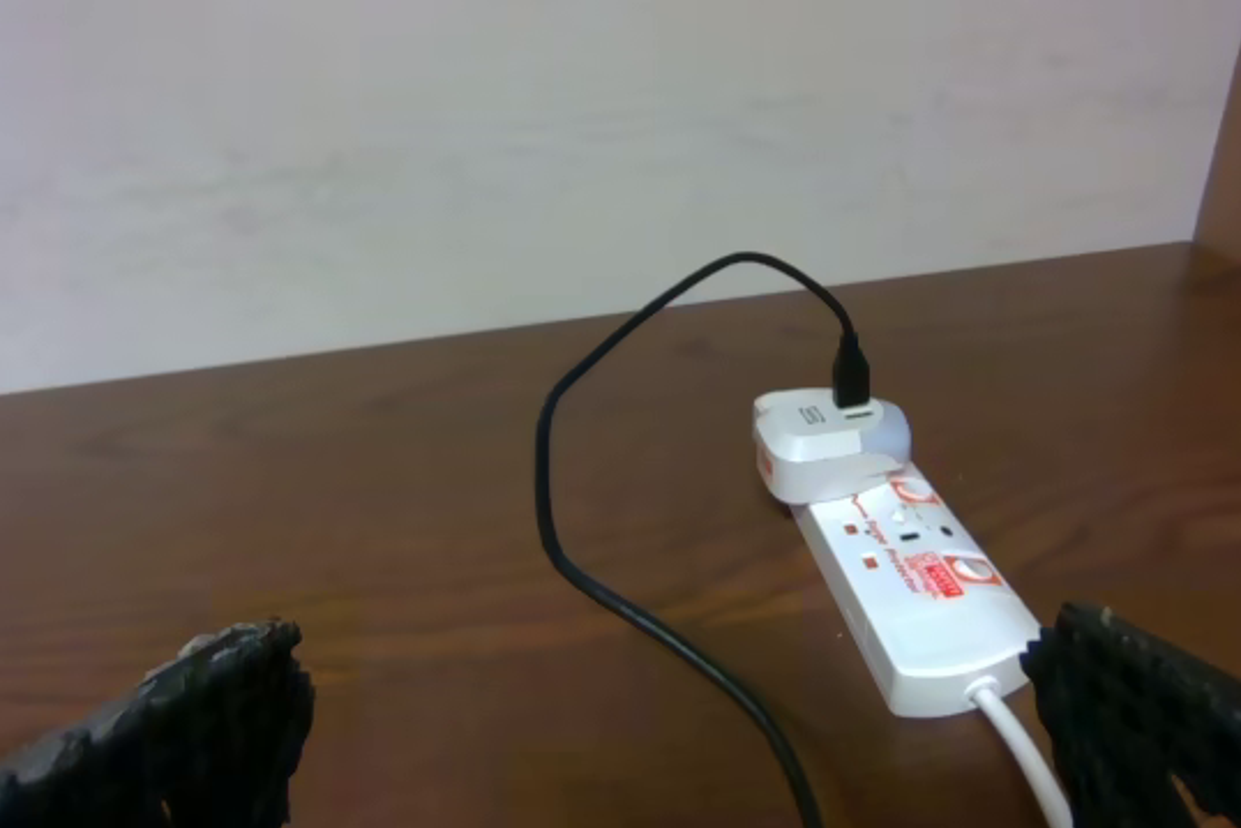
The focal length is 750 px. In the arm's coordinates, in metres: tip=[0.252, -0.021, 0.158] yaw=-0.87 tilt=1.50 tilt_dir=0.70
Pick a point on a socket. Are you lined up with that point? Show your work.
Socket: pixel (909, 566)
Going straight down, the gripper lands: below the picture
Gap right in the picture ~ 0.094 m
Gap up in the picture ~ 0.170 m
Picture right, in the arm's axes = (cos(yaw), sin(yaw)) = (cos(-0.87), sin(-0.87)) = (0.645, -0.764)
Picture up, in the arm's axes = (-sin(yaw), cos(yaw)) = (0.764, 0.645)
Move = gap right * picture right + gap up * picture up = 0.094 * (0.645, -0.764) + 0.170 * (0.764, 0.645) = (0.191, 0.038) m
Target = tip + move = (0.252, -0.021) + (0.191, 0.038) = (0.443, 0.017) m
Distance to move = sqrt(0.191**2 + 0.038**2) = 0.195 m
Lined up (within 0.02 m)? 0.195 >= 0.02, so no
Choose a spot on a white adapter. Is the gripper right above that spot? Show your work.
White adapter: pixel (826, 439)
Going straight down, the gripper lands: below the picture
Gap right in the picture ~ 0.071 m
Gap up in the picture ~ 0.222 m
Picture right, in the arm's axes = (cos(yaw), sin(yaw)) = (cos(-0.87), sin(-0.87)) = (0.645, -0.764)
Picture up, in the arm's axes = (-sin(yaw), cos(yaw)) = (0.764, 0.645)
Move = gap right * picture right + gap up * picture up = 0.071 * (0.645, -0.764) + 0.222 * (0.764, 0.645) = (0.215, 0.089) m
Target = tip + move = (0.252, -0.021) + (0.215, 0.089) = (0.467, 0.068) m
Distance to move = sqrt(0.215**2 + 0.089**2) = 0.233 m
Lined up (within 0.02 m)? 0.233 >= 0.02, so no
